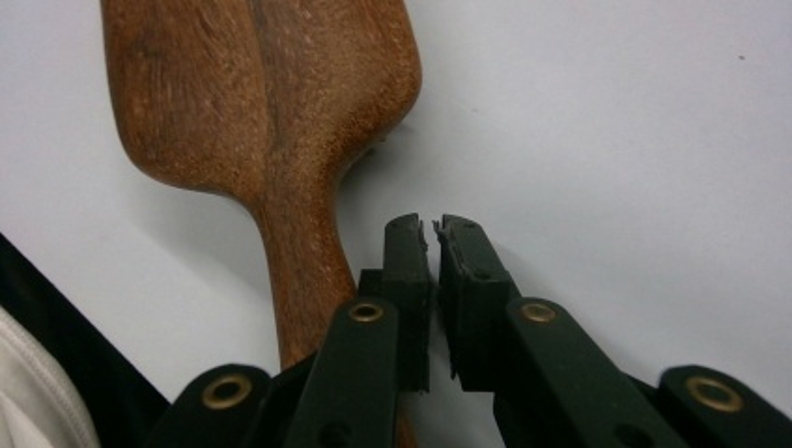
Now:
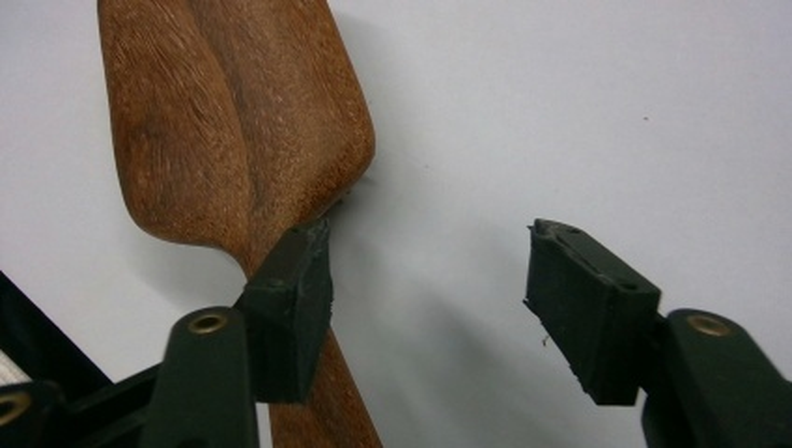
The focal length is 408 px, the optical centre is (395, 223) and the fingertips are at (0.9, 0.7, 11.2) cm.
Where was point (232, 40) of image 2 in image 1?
out of view
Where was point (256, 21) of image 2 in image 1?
out of view
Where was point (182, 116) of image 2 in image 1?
[187, 31]
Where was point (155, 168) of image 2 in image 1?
[154, 95]
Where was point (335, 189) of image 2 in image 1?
[372, 131]
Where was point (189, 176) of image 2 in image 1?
[194, 106]
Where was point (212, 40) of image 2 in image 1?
out of view
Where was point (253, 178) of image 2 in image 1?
[272, 111]
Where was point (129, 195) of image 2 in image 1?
[124, 126]
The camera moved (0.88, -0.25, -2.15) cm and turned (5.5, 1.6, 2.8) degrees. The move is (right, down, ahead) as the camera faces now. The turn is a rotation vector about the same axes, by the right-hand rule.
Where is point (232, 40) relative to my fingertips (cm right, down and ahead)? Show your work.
Same point in image 1: out of view, so can't triangulate
Depth by eye: about 13.1 cm
Right of the camera = (x - centre x) * depth / focal length = (232 - 395) * 13.1 / 408 = -5.2 cm
Down from the camera = (y - centre y) * depth / focal length = (40 - 223) * 13.1 / 408 = -5.9 cm
From the fingertips = (right, down, depth) - fingertips = (-5.2, -5.9, 13.1) - (0.9, 0.7, 11.2) = (-6.1, -6.6, 1.9) cm
If I closed now, would that point be between the fingertips? no
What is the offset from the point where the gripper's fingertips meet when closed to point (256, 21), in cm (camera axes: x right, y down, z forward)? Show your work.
Same point in image 1: out of view, so can't triangulate
Depth by eye: about 13.3 cm
Right of the camera = (x - centre x) * depth / focal length = (256 - 395) * 13.3 / 408 = -4.5 cm
Down from the camera = (y - centre y) * depth / focal length = (21 - 223) * 13.3 / 408 = -6.6 cm
From the fingertips = (right, down, depth) - fingertips = (-4.5, -6.6, 13.3) - (0.9, 0.7, 11.2) = (-5.4, -7.3, 2.1) cm
If I closed now, would that point be between the fingertips? no
